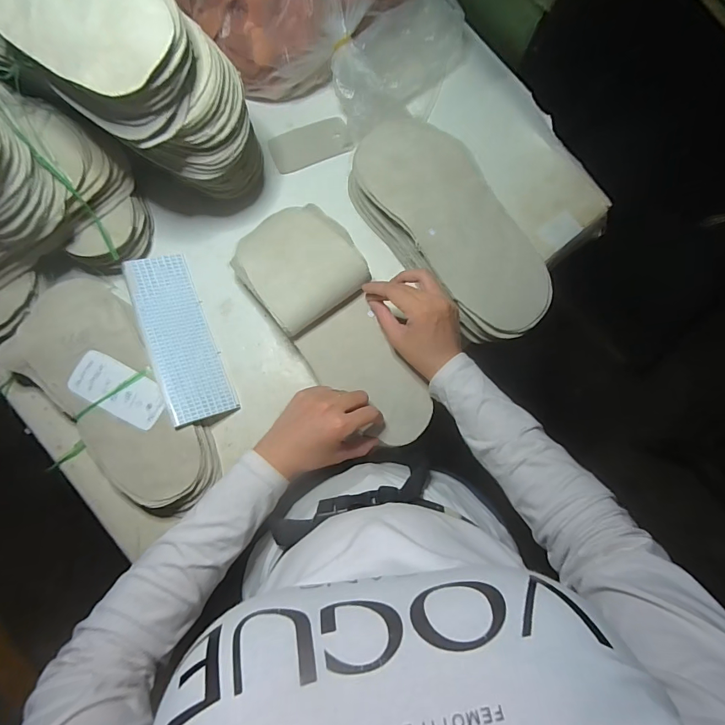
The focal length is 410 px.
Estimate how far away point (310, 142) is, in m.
0.518
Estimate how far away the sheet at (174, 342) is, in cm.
47.0
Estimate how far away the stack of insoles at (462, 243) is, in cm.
47.4
